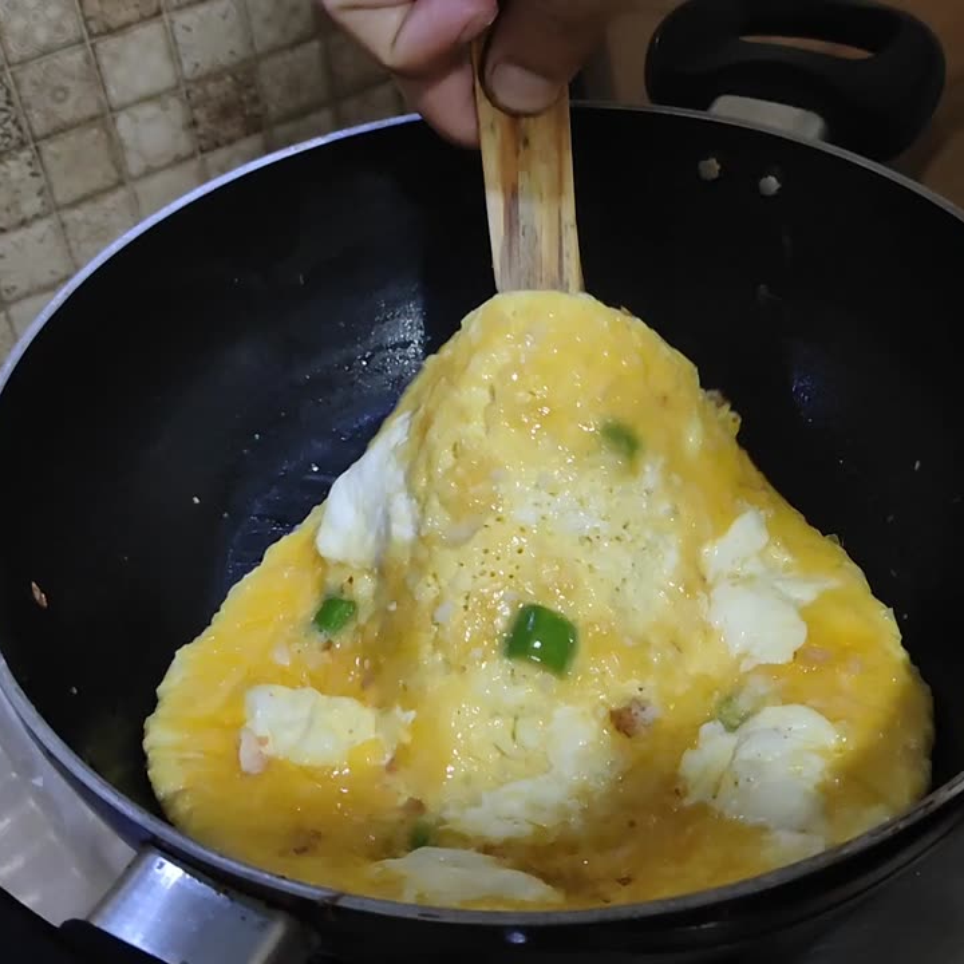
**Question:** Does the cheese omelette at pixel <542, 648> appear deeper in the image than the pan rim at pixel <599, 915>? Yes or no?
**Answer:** yes

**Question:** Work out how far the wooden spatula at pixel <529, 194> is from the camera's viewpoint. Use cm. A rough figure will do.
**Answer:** 45 cm

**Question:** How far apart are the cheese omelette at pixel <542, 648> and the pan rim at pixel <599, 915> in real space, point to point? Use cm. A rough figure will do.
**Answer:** 12 cm

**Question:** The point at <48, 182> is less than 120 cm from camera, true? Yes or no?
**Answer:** yes

